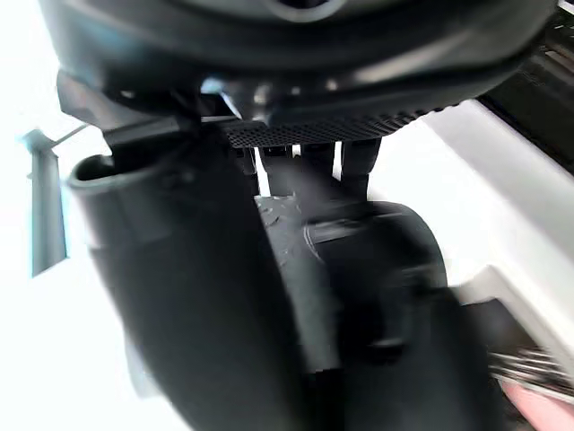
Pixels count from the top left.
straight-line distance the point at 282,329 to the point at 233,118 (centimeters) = 5.6
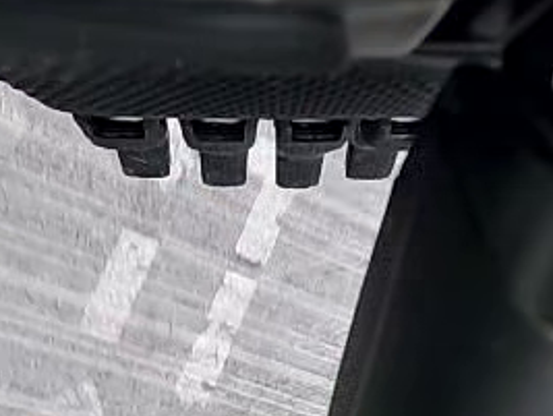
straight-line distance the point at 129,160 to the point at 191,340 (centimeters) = 51.1
